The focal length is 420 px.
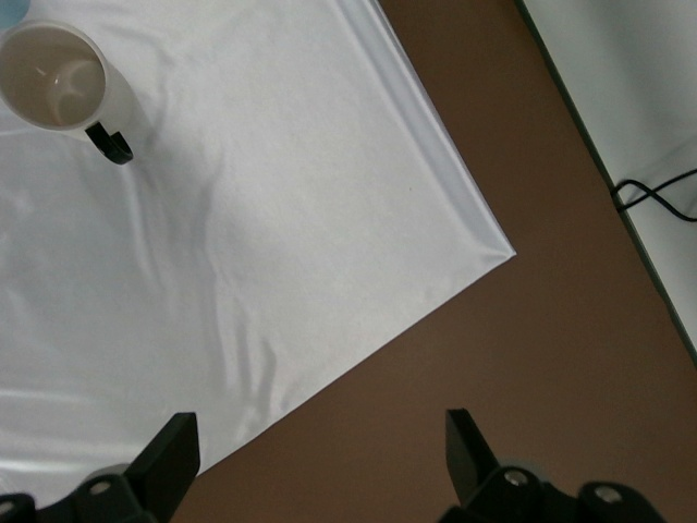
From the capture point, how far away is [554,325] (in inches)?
23.38

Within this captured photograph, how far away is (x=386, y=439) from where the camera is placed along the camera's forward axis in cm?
56.3

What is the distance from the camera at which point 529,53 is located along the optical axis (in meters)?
0.54

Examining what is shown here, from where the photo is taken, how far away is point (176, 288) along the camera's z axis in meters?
0.49

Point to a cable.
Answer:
(655, 196)

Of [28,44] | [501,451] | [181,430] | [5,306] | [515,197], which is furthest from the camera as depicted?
[501,451]

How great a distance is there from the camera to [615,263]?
60.3 centimetres

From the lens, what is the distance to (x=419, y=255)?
0.54 metres

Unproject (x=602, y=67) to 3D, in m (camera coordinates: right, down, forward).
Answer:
(0.343, -0.267, 0.568)

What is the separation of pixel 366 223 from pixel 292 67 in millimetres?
203

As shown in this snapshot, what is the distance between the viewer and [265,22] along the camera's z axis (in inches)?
18.85

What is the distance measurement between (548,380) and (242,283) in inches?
17.64

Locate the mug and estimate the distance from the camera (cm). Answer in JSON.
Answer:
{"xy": [54, 76], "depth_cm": 44.0}

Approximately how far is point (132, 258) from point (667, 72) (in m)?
0.75

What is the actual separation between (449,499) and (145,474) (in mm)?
586

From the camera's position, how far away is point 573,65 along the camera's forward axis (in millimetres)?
560

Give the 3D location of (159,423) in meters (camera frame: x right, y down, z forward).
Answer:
(-0.231, 0.193, 0.505)

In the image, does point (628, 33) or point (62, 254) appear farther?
point (628, 33)

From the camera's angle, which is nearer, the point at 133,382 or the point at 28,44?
the point at 28,44
